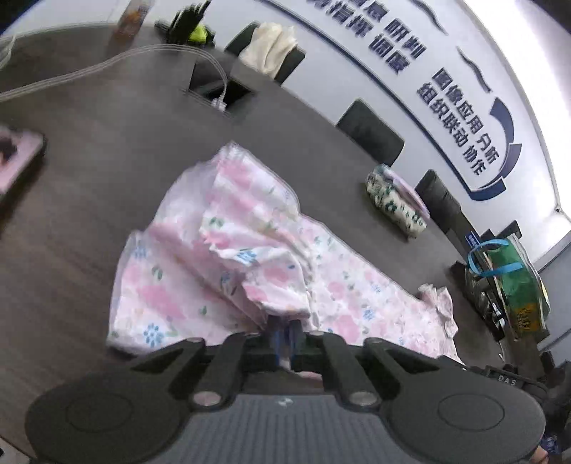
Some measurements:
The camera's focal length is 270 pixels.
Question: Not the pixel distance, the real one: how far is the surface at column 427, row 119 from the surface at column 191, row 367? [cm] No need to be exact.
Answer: About 279 cm

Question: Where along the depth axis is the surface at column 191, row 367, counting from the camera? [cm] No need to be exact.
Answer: About 8 cm

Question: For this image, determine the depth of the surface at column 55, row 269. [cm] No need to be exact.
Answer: About 11 cm

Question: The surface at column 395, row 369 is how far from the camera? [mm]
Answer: About 72 mm

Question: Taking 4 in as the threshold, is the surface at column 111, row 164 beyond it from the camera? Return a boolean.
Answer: True

